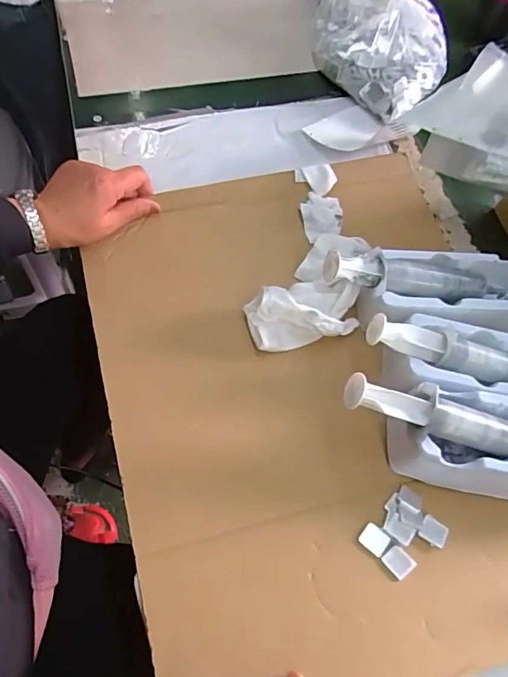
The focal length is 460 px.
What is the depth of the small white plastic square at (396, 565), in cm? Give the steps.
Edge pixels: (387, 551), (409, 574)
Real span ~ 2.6 cm
Span in the image = sqrt((409 - 387)**2 + (574 - 551)**2) = 32 px
Depth = focal length * real span / span in the image = 460 * 2.6 / 32 = 37.4 cm
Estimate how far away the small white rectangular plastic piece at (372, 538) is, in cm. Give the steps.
Edge pixels: (362, 530), (387, 549)
Real span ~ 2.5 cm
Span in the image = sqrt((387 - 362)**2 + (549 - 530)**2) = 31 px
Depth = focal length * real span / span in the image = 460 * 2.5 / 31 = 37.1 cm
